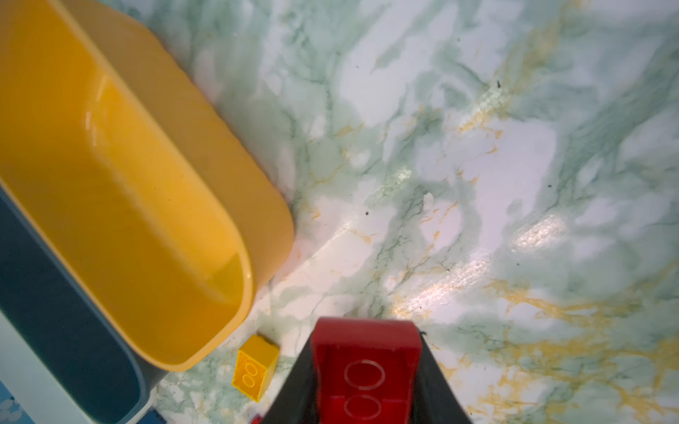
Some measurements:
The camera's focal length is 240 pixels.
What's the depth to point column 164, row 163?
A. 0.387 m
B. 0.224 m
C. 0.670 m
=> B. 0.224 m
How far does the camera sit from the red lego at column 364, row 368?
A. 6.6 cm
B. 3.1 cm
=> A. 6.6 cm
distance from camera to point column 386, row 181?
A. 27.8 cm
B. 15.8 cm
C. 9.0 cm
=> B. 15.8 cm
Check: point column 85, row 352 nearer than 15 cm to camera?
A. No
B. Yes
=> A. No
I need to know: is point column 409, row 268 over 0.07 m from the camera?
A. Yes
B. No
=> A. Yes
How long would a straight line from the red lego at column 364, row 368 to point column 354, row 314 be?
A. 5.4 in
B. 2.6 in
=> A. 5.4 in
